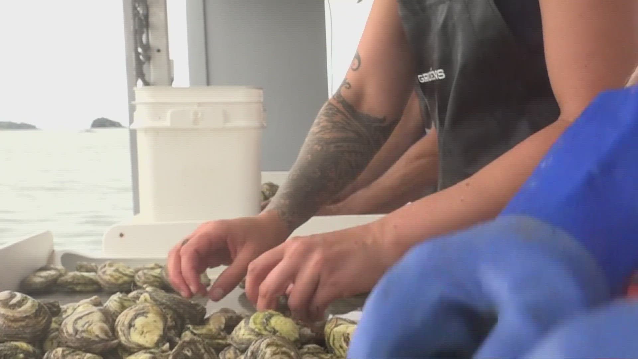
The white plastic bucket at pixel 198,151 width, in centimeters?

29.5 centimeters

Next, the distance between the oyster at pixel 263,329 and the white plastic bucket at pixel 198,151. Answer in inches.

34.4 inches

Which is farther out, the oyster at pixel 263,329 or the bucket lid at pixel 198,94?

The bucket lid

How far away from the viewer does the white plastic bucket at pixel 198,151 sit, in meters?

2.274 meters

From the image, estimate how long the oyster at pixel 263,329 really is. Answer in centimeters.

10.0 centimeters

